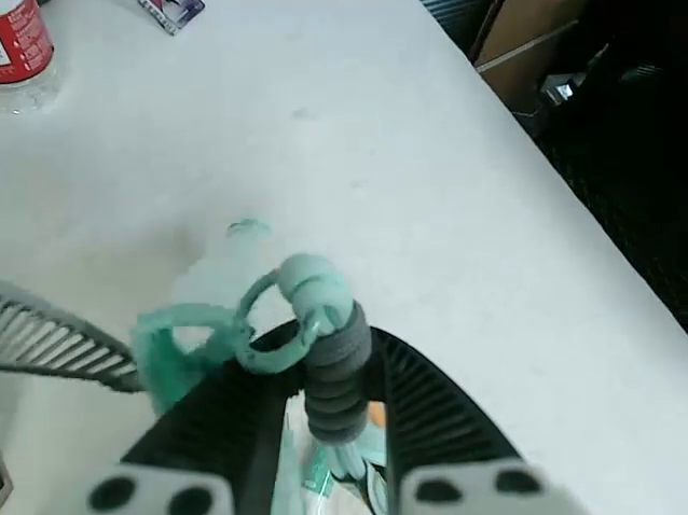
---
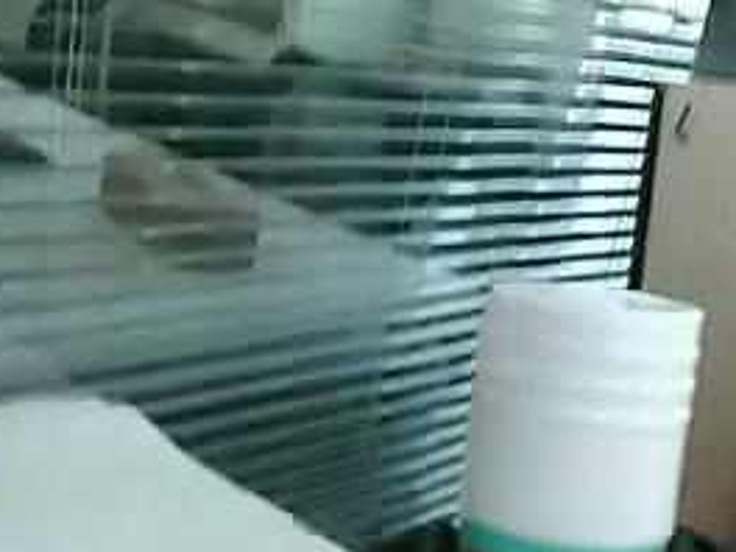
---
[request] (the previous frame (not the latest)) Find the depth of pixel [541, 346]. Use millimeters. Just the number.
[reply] 404
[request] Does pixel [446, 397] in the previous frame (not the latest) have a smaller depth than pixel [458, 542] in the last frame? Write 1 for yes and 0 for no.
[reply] 1
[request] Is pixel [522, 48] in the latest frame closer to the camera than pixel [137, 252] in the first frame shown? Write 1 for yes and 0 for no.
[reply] 0
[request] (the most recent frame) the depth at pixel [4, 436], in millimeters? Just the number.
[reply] 773
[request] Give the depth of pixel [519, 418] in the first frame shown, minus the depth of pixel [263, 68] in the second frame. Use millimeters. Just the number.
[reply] -523
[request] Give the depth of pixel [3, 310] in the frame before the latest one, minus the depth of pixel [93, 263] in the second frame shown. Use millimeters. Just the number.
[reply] -728
